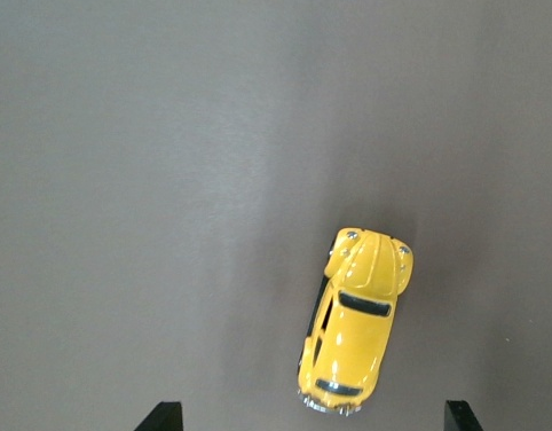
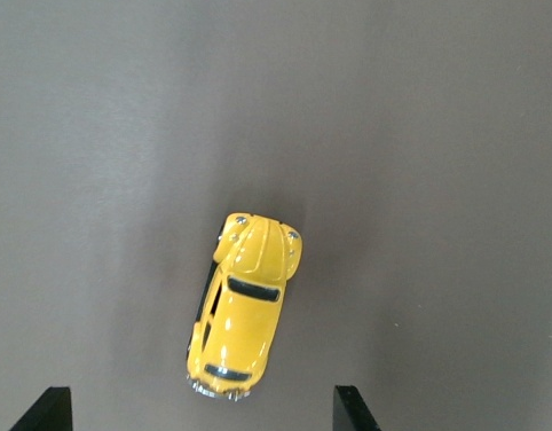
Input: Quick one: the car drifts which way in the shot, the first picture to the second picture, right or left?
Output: left
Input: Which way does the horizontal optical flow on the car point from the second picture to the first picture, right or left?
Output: right
